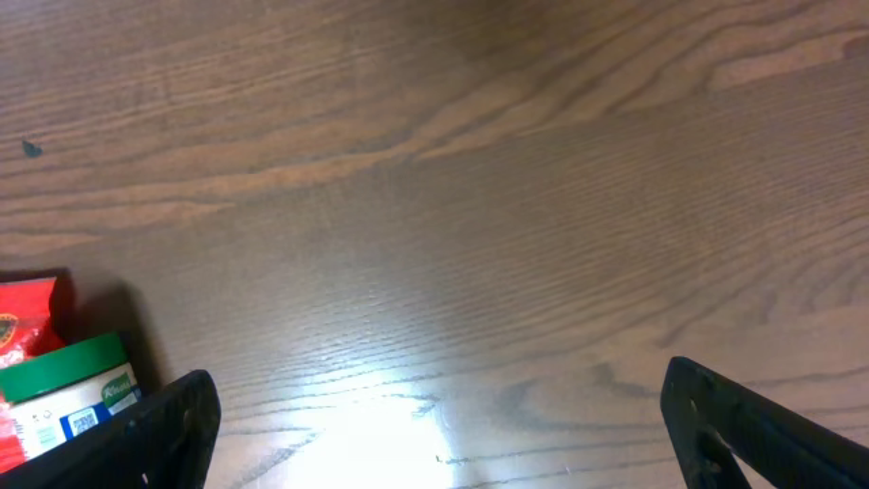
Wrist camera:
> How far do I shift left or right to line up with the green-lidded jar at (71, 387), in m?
0.227 meters left
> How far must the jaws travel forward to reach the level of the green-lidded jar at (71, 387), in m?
approx. 0.139 meters
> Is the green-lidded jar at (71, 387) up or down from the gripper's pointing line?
down
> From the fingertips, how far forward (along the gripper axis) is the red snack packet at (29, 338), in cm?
approx. 17.6 centimeters
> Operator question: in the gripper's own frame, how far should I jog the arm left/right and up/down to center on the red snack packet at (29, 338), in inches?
11.1 inches left, 4.6 inches down
